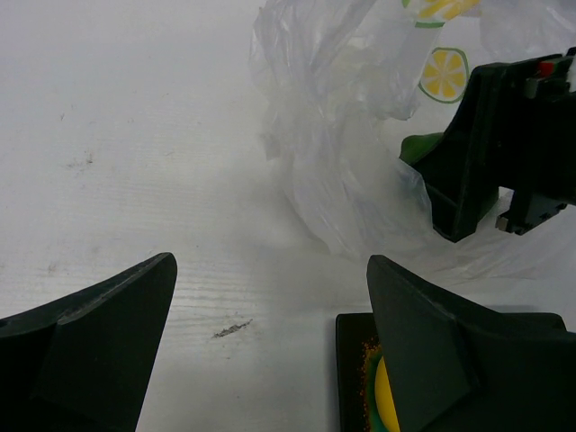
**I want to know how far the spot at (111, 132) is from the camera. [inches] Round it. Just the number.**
11

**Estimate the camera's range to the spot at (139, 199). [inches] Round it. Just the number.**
11

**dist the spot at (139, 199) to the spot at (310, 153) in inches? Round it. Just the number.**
6

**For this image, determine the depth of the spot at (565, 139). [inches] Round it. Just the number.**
7

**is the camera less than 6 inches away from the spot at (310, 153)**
No

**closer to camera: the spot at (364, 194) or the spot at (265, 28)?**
spot at (364, 194)

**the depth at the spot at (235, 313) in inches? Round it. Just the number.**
10

